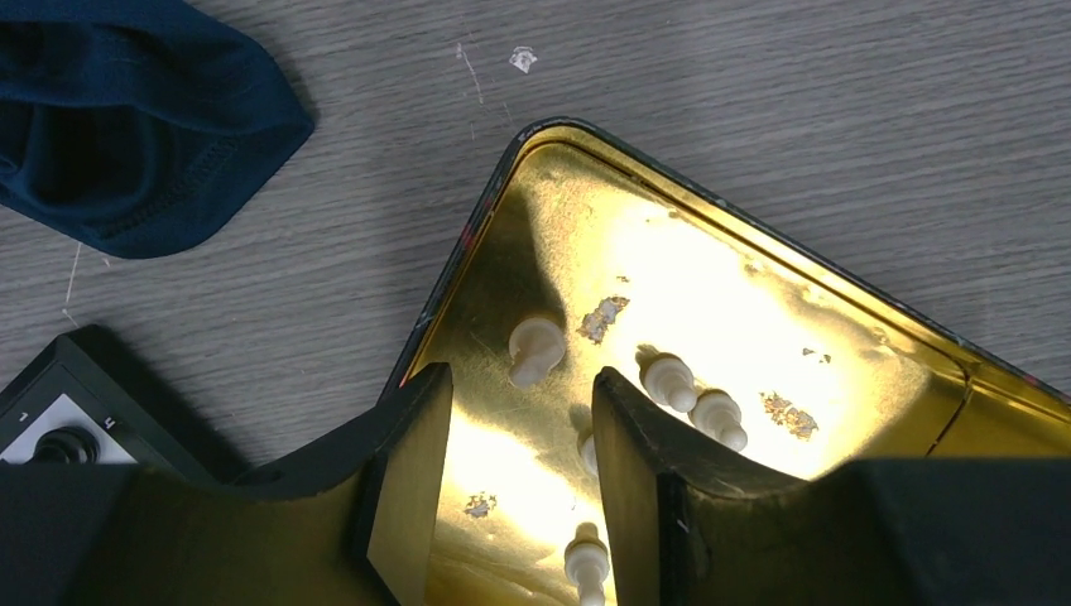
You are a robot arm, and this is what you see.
Query: How wide is the white pawn at <537, 340> where the fingers would close on it, in inches? Number only.
Result: 0.7
Query: how far the gold tray at <853, 381> from the white pawn at <537, 340>
In inches, please. Number only.
Result: 4.2
Query: Give me the range from the camera to the gold tray. In inches, please. Number only.
Result: 7.1
